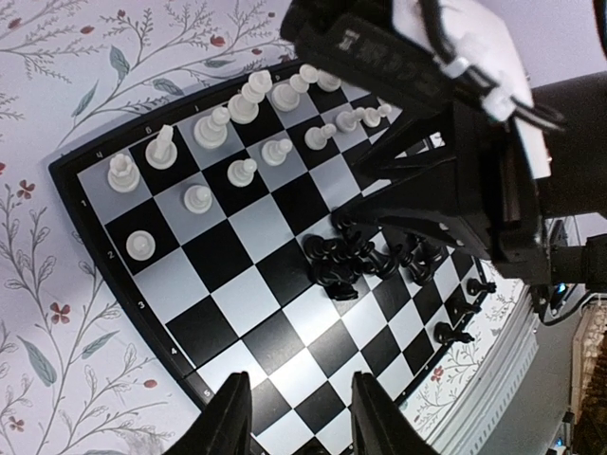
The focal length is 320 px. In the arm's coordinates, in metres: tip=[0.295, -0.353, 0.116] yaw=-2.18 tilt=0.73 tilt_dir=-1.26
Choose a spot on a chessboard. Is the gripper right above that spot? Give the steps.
Chessboard: at (222, 300)
Spot straight below the gripper: (225, 330)
Gap right in the image ≈ -0.001 m
Gap up in the image ≈ 0.017 m
Image right, in the arm's axes = (cos(yaw), sin(yaw)) = (cos(-2.18), sin(-2.18)) = (-0.572, -0.820)
Image up, in the arm's axes = (-sin(yaw), cos(yaw)) = (0.820, -0.572)
Move = gap right · image right + gap up · image up = -0.001 · (-0.572, -0.820) + 0.017 · (0.820, -0.572) = (0.015, -0.009) m
New position = tip + move = (0.295, -0.353) + (0.015, -0.009) = (0.310, -0.362) m
Distance to move = √(0.015² + (-0.009)²) = 0.017 m
Lined up (within 0.02 m)? 0.017 < 0.02, so yes
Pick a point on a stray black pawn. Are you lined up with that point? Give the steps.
Stray black pawn: at (446, 334)
Spot straight below the gripper: (225, 330)
Gap right in the image ≈ 0.186 m
Gap up in the image ≈ -0.027 m
Image right, in the arm's axes = (cos(yaw), sin(yaw)) = (cos(-2.18), sin(-2.18)) = (-0.572, -0.820)
Image up, in the arm's axes = (-sin(yaw), cos(yaw)) = (0.820, -0.572)
Move = gap right · image right + gap up · image up = 0.186 · (-0.572, -0.820) + (-0.027) · (0.820, -0.572) = (-0.129, -0.137) m
New position = tip + move = (0.295, -0.353) + (-0.129, -0.137) = (0.166, -0.490) m
Distance to move = √((-0.129)² + (-0.137)²) = 0.188 m
Lined up (within 0.02 m)? 0.188 ≥ 0.02, so no
